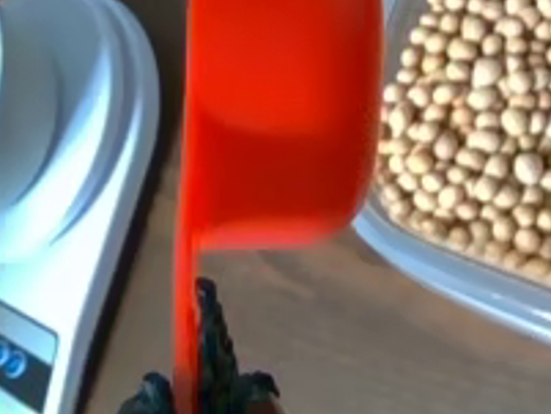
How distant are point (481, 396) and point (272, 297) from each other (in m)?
0.092

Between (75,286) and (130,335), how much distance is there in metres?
0.033

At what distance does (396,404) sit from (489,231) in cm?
9.6

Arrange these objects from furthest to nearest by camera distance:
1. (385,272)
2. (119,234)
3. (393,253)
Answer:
(119,234) → (385,272) → (393,253)

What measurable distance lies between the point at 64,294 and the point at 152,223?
0.168 ft

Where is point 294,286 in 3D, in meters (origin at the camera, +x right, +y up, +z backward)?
(0.006, -0.031, -0.357)

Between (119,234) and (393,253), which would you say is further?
(119,234)

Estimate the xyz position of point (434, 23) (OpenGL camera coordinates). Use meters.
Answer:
(0.048, 0.056, -0.274)

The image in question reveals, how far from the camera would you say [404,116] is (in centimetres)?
26.9

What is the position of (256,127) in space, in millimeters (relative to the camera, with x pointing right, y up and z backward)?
(-2, 9, -99)

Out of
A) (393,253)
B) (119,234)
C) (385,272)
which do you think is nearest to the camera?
(393,253)

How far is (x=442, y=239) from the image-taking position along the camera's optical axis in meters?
0.255

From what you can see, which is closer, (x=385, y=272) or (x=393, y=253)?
(x=393, y=253)

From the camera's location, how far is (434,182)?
258 millimetres

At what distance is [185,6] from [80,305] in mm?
152

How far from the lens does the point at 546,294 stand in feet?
0.769

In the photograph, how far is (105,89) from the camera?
39.0cm

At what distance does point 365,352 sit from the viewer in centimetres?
33.4

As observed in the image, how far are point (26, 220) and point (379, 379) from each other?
0.178m

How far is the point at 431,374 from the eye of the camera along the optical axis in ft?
1.044

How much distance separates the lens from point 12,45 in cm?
37.1

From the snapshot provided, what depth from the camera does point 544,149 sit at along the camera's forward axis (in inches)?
10.03
